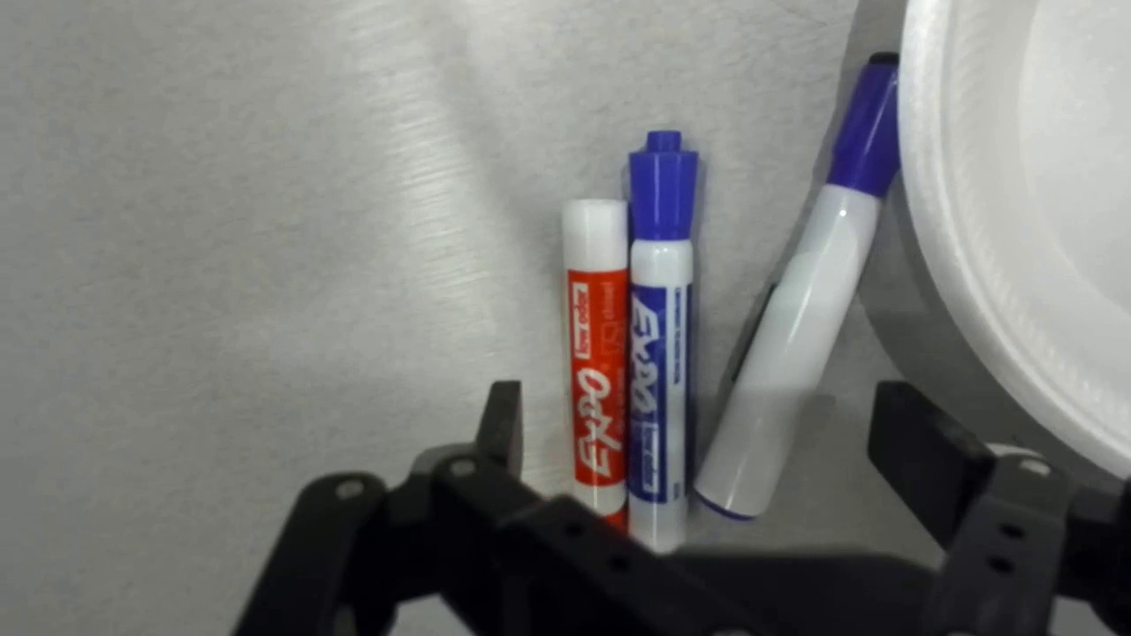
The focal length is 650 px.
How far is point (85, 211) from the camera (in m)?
0.209
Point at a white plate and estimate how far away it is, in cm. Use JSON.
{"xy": [964, 222], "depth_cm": 15.1}
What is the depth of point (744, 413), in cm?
18.1
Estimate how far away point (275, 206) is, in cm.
20.0
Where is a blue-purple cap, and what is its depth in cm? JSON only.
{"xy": [868, 136], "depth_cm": 15.9}
